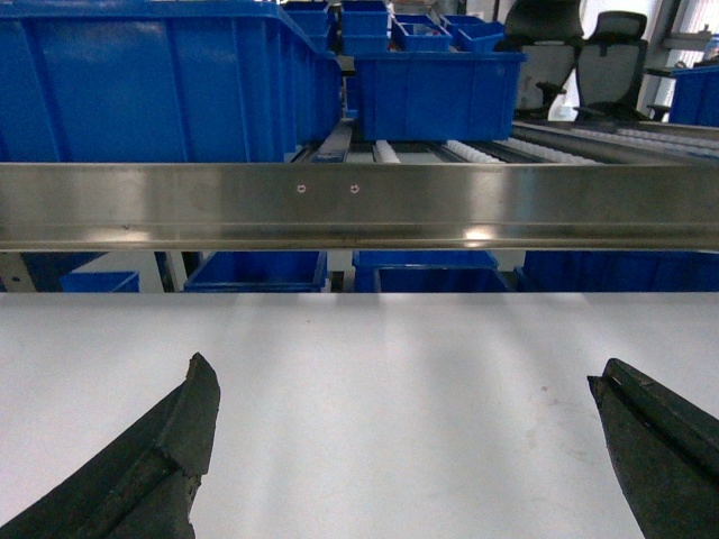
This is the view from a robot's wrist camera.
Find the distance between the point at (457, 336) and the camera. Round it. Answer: 21 in.
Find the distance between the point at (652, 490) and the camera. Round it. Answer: 3 in.
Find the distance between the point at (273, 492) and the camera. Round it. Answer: 14 in.
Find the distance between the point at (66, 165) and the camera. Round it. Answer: 18 in.
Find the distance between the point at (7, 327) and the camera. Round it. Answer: 21 in.
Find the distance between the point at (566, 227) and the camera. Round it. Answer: 21 in.
